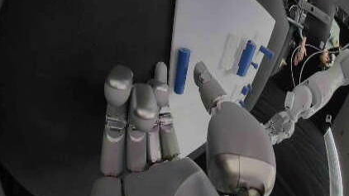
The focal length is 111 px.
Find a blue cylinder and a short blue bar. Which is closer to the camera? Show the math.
Blue cylinder: pixel (248, 56), depth ≈ 18.8 cm
Short blue bar: pixel (182, 70), depth ≈ 13.2 cm
Comparison: 13.2 < 18.8
Closer to the camera: short blue bar
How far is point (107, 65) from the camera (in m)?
0.097
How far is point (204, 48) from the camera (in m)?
0.153
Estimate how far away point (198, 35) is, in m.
0.136
